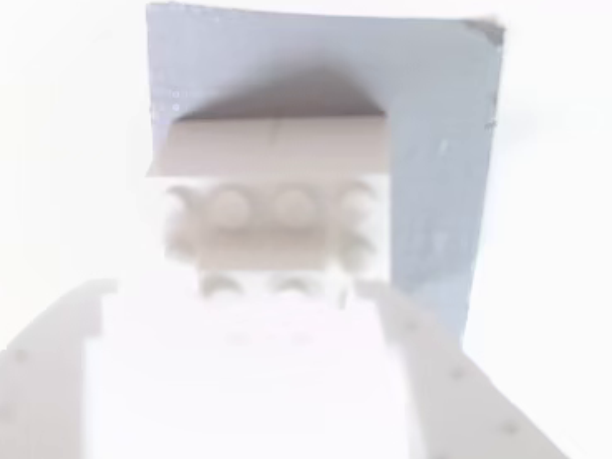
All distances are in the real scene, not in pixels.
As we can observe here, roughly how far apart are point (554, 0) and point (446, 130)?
25 millimetres

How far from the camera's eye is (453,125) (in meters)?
0.129

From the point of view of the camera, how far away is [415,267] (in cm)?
14.0

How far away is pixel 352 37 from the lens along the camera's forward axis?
12.4cm

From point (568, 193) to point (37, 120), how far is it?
0.272 feet

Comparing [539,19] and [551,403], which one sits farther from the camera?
[551,403]

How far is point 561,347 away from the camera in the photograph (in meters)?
0.146

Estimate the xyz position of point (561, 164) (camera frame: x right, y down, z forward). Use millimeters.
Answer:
(39, -9, 130)

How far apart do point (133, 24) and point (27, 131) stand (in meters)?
0.026

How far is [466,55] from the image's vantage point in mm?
124

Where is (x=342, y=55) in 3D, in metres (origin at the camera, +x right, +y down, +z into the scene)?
(0.005, -0.025, 0.126)

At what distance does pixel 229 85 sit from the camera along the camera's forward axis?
0.129 meters

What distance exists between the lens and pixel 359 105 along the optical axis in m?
0.130

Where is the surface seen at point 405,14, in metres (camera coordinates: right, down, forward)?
(0.014, -0.030, 0.122)

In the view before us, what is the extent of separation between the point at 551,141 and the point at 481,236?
0.019 m

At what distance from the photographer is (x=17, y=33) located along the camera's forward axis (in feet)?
0.420

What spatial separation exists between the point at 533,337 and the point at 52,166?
3.30 inches

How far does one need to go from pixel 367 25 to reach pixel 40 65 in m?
0.050

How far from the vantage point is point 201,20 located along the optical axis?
12.5cm

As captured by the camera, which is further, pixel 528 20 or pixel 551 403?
pixel 551 403
